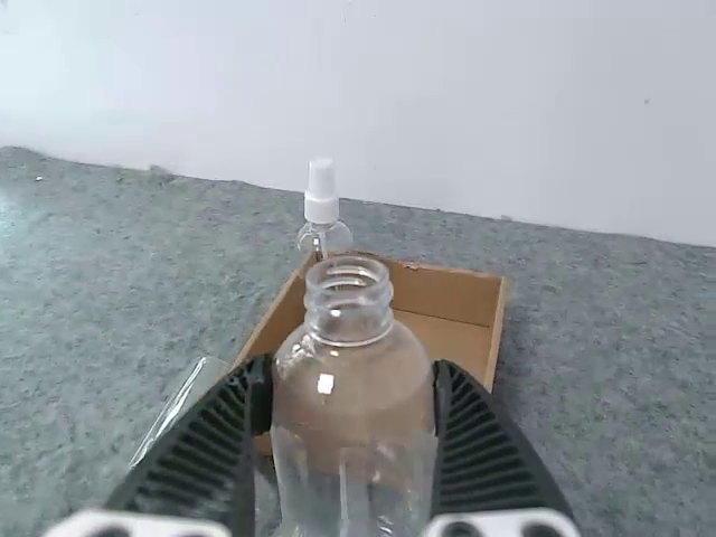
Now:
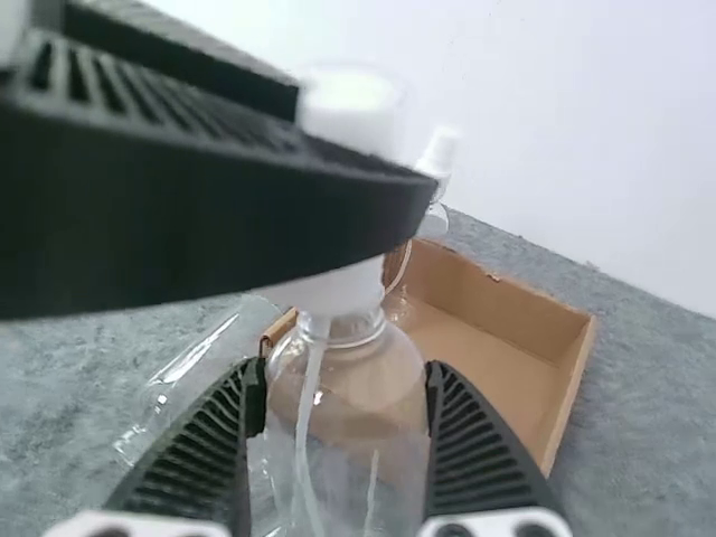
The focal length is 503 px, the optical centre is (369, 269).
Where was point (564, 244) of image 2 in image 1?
[478, 205]
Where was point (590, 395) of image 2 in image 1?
[523, 343]
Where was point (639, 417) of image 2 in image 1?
[569, 350]
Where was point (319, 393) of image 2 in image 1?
moved
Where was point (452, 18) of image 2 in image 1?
[312, 29]
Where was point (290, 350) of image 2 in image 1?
moved
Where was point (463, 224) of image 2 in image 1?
[383, 213]
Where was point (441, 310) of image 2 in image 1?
hidden
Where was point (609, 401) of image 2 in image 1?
[541, 343]
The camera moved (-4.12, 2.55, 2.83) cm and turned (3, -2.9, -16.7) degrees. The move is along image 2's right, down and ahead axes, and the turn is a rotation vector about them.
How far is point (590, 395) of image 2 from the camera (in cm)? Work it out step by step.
Same point in image 1: (523, 343)
Lens distortion: small
Corrected for the turn = (523, 343) rotated by (-3, 2.9, 16.7) degrees = (520, 417)
Shift in x = 520 − 590 = -70 px
Pixels from centre = 520 − 369 = 151 px
Depth = (focal length × move right − pixels from centre × move ahead) / shift = (503 × (-4.12) − 151 × 2.83) / (-70) = (-2072.36 − 427.33) / (-70) = -2499.69 / (-70) = 35.7 cm
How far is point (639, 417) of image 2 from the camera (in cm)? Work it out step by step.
Same point in image 1: (569, 350)
Lens distortion: small
Corrected for the turn = (569, 350) rotated by (-3, 2.9, 16.7) degrees = (565, 439)
Shift in x = 565 − 639 = -74 px
Pixels from centre = 565 − 369 = 196 px
Depth = (focal length × move right − pixels from centre × move ahead) / shift = (503 × (-4.12) − 196 × 2.83) / (-74) = (-2072.36 − 554.68) / (-74) = -2627.04 / (-74) = 35.5 cm
